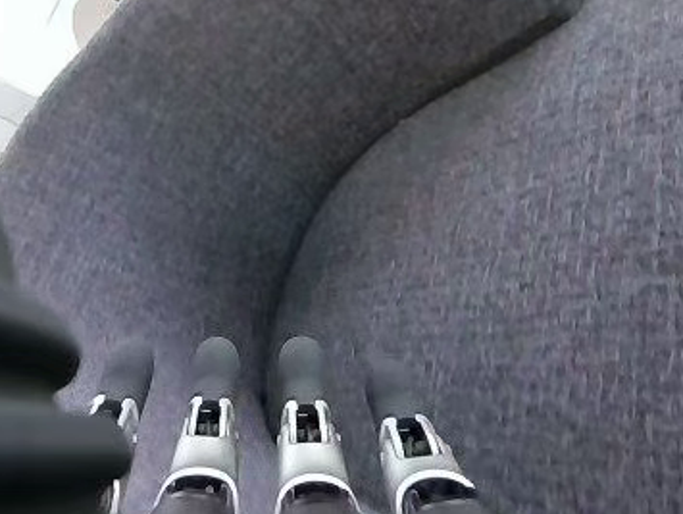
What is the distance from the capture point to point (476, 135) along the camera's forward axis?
626 mm

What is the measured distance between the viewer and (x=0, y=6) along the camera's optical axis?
145.1 cm

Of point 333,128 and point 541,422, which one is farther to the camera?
point 333,128

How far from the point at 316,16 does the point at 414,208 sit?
24.4 centimetres

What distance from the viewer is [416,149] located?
2.268 feet

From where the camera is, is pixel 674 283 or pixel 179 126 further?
pixel 179 126

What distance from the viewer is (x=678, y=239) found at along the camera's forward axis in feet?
1.406

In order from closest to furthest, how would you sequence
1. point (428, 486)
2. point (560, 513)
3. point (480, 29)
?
point (428, 486), point (560, 513), point (480, 29)

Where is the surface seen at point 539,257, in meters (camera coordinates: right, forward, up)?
(0.146, 0.495, 0.001)

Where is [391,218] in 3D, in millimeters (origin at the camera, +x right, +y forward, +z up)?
(51, 664, 42)

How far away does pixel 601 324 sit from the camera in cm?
43.5

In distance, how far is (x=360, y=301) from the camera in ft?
2.097

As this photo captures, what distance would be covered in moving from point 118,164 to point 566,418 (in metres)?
0.558

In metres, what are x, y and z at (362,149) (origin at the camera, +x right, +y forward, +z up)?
(0.025, 0.795, 0.142)

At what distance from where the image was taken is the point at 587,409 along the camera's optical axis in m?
0.418

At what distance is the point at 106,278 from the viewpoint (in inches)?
26.43

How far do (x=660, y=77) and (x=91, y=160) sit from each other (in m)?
0.587

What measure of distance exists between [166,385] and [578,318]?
1.226 feet

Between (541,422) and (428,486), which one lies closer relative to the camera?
(428,486)

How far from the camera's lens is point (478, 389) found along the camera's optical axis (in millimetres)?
481

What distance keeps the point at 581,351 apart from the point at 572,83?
0.249 metres

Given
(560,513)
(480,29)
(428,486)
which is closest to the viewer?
(428,486)

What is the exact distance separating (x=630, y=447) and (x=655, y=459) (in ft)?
0.044
